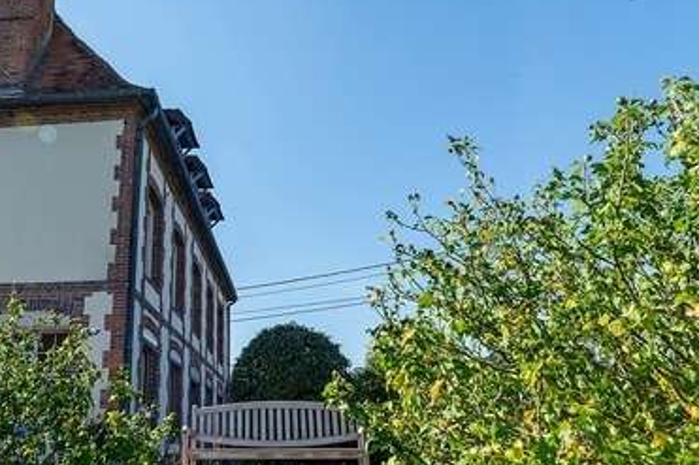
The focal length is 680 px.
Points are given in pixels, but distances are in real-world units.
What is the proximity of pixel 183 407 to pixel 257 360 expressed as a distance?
68.5 inches

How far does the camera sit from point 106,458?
289 centimetres

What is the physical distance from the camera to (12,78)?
981cm

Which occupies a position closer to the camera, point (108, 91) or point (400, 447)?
point (400, 447)

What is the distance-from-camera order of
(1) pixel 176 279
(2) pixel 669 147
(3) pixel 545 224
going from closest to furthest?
(2) pixel 669 147 → (3) pixel 545 224 → (1) pixel 176 279

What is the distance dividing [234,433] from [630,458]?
697 centimetres

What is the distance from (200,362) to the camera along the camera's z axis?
544 inches

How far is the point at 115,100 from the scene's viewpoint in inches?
371

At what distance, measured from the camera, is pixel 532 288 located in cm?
258

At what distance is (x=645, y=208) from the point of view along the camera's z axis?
7.58 ft

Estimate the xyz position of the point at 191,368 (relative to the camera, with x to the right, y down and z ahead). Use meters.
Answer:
(-3.09, 2.60, 12.76)

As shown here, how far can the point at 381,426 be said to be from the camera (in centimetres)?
303

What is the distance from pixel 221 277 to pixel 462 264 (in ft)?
50.5

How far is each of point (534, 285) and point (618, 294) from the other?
384mm

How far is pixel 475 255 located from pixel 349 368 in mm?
10605

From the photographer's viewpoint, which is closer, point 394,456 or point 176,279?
point 394,456

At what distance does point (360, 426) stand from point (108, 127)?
7481 mm

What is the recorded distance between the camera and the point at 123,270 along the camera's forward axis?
348 inches

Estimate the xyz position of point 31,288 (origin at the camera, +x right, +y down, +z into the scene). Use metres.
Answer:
(-4.39, 0.78, 8.74)

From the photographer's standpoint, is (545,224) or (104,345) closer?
(545,224)

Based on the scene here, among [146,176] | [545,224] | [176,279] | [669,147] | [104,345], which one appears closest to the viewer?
[669,147]

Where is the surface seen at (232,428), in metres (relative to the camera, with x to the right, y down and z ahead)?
(-1.46, 2.37, 8.13)

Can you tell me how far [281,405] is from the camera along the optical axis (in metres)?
8.24
